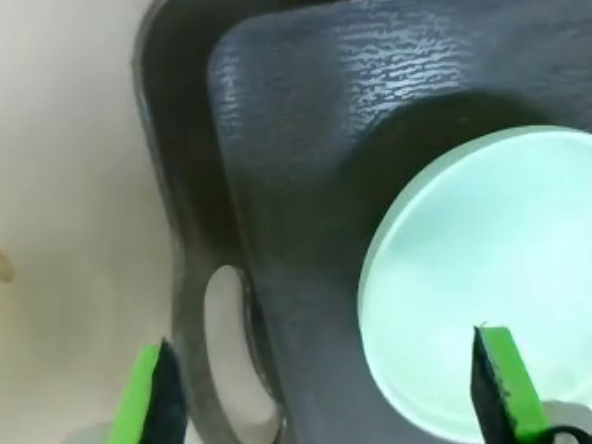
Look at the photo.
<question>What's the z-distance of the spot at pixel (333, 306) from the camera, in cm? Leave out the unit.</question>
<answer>25.0</answer>
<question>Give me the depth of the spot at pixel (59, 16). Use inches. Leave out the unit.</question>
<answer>8.3</answer>
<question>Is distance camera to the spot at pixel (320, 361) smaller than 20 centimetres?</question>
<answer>No</answer>
